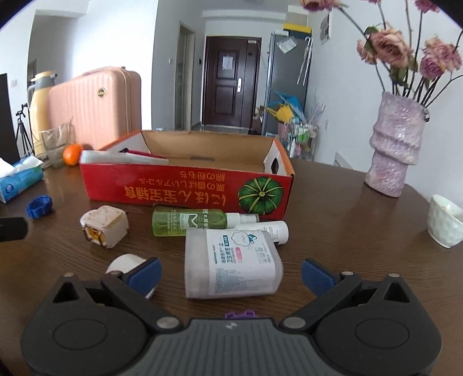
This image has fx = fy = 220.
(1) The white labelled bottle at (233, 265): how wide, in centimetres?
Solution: ~8.2 centimetres
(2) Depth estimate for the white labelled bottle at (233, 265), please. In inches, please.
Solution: ~6.7 inches
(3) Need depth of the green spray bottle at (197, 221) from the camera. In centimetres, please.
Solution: ~24.6 centimetres
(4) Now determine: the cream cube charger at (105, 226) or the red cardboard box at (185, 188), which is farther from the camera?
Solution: the red cardboard box
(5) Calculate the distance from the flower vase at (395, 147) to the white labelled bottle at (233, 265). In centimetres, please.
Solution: ~44.6 centimetres
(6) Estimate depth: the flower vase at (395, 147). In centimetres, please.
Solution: ~36.2 centimetres
